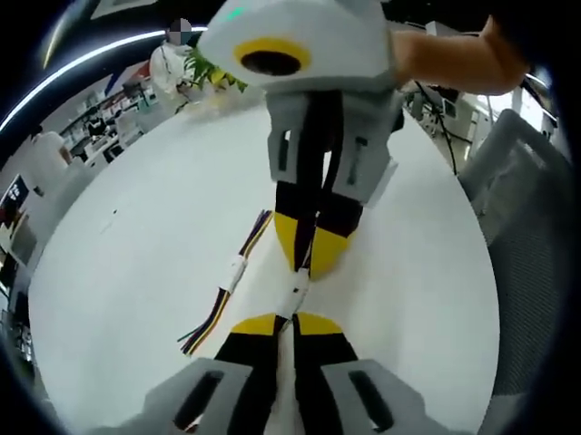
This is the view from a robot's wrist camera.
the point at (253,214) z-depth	8 in.
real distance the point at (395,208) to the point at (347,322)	5 in.
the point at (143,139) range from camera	26 in.
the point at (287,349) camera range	4 in.
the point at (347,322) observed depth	5 in.
